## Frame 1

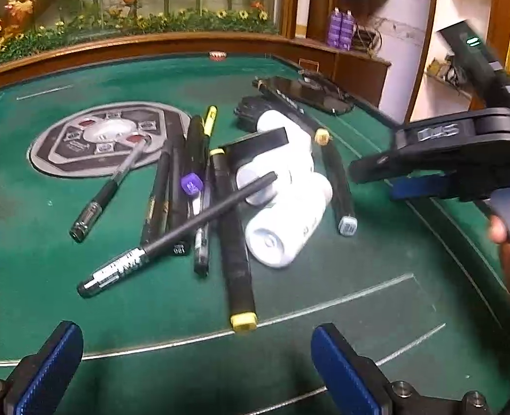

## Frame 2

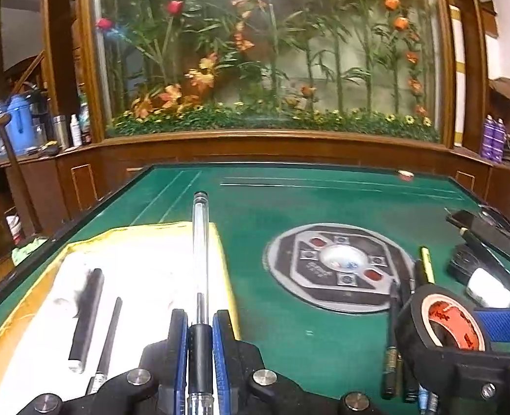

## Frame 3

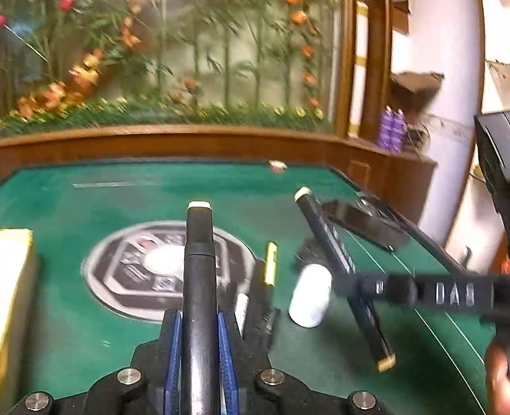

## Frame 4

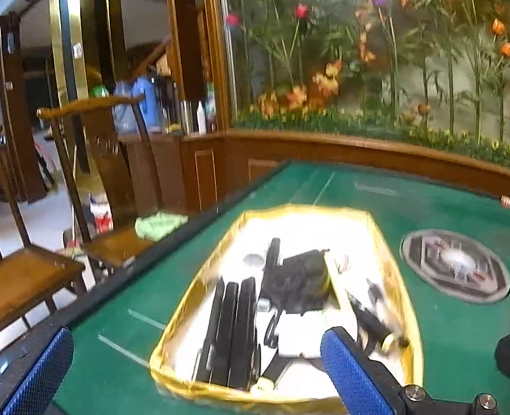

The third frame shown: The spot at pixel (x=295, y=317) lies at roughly 256 mm from the camera.
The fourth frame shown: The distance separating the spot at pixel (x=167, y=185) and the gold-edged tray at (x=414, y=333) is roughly 1615 mm.
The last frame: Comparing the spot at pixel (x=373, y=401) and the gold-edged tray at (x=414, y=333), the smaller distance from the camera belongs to the spot at pixel (x=373, y=401).
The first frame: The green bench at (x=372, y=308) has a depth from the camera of 171 mm.
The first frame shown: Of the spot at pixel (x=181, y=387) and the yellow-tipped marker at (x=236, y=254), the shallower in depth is the spot at pixel (x=181, y=387).
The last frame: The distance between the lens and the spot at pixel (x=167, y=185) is 1661 mm.
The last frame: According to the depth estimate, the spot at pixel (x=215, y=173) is 1663 mm from the camera.
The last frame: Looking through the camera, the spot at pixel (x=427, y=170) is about 1244 mm away.
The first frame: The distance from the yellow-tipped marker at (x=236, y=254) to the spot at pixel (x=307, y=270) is 49 mm.
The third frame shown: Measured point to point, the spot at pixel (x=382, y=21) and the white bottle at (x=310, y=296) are 1658 mm apart.
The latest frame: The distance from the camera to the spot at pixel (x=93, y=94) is 1784 mm.
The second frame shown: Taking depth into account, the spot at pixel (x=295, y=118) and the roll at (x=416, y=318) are 1331 mm apart.
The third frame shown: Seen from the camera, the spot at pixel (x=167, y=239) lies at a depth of 365 mm.
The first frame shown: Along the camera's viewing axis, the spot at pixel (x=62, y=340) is 78 mm out.
